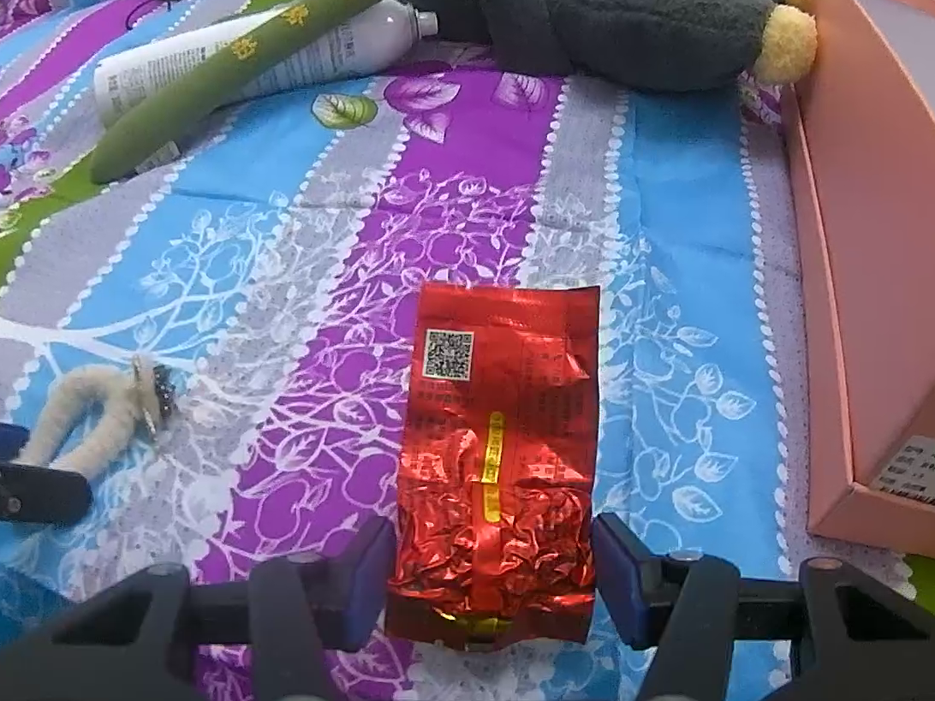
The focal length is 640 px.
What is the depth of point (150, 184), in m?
0.30
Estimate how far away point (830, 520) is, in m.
0.18
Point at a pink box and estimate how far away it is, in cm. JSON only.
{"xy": [932, 345], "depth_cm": 13.5}
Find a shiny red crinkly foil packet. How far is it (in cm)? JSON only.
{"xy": [500, 437], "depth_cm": 15.6}
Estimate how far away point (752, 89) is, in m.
0.38
